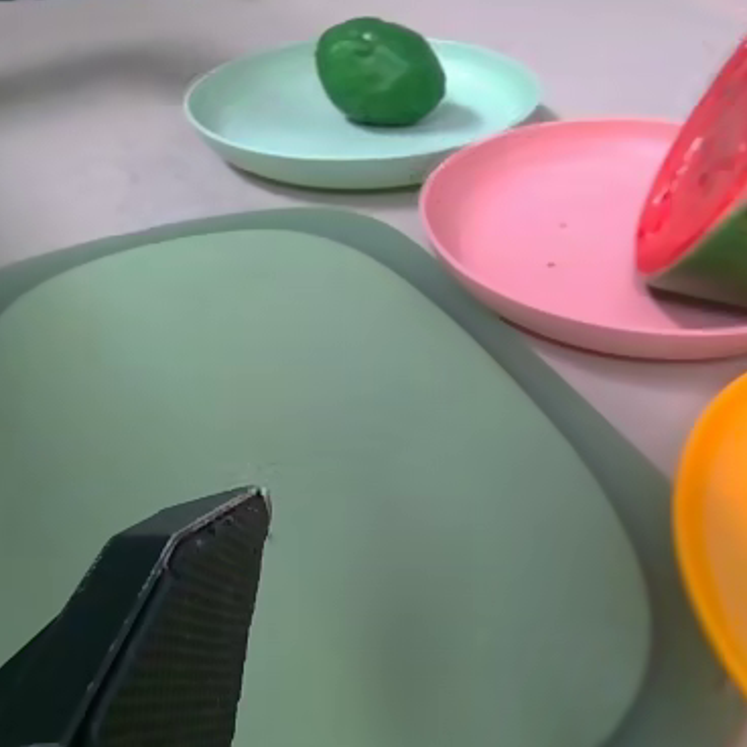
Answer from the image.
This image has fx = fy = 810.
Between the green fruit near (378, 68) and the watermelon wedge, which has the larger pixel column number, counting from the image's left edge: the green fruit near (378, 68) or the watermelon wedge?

The watermelon wedge.

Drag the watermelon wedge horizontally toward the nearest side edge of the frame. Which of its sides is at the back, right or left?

Left.

